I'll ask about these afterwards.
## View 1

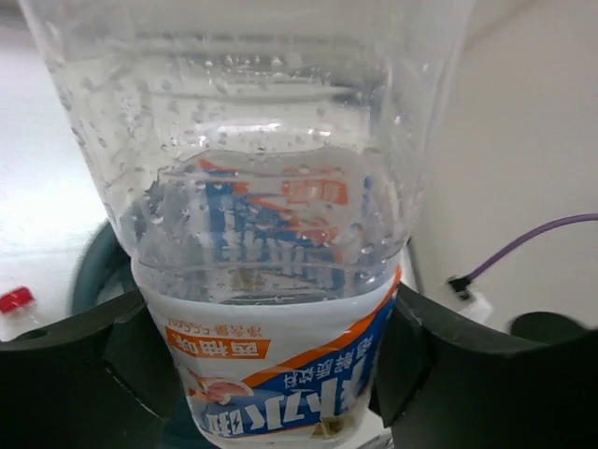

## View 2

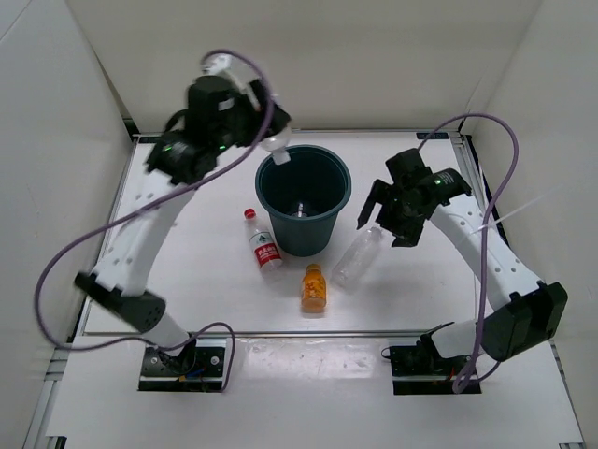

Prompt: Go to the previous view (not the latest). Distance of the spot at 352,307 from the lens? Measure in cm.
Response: Somewhere near 8.7 centimetres.

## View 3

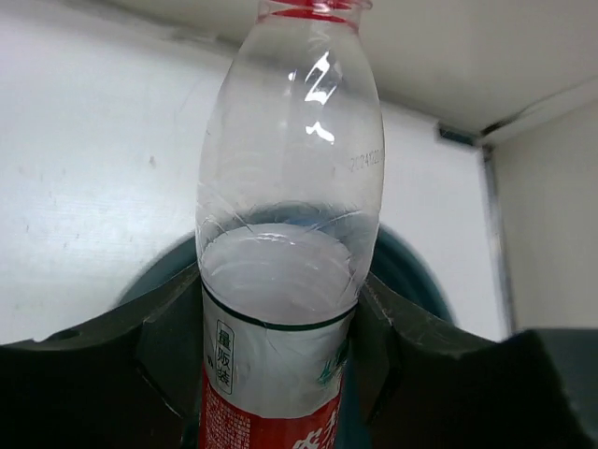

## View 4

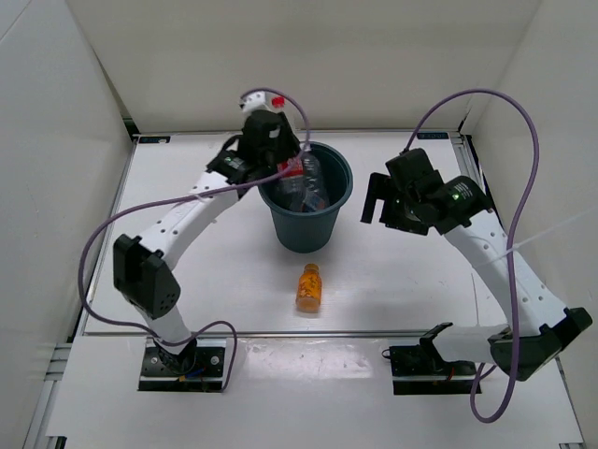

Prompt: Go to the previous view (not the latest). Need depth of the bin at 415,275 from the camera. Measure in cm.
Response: About 22.6 centimetres from the camera.

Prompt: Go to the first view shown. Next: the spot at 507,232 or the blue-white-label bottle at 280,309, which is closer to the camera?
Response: That's the blue-white-label bottle at 280,309.

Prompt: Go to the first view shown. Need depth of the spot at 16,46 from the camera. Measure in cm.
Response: 47.7 centimetres, roughly.

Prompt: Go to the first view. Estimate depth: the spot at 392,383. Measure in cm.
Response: 10.6 centimetres or so.

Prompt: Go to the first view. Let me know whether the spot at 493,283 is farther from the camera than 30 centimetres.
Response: yes

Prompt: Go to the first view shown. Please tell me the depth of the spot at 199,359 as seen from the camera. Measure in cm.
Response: I'd say 9.4 centimetres.

